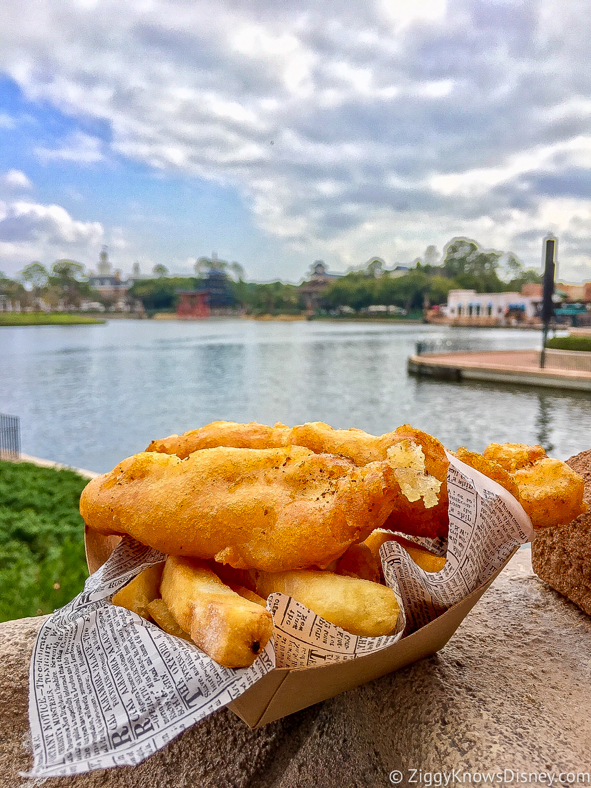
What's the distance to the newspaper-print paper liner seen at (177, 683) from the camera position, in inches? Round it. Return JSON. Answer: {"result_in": 13}
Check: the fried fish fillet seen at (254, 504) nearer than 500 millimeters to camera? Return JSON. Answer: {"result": true}
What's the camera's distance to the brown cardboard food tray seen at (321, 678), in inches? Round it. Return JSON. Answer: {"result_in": 13}
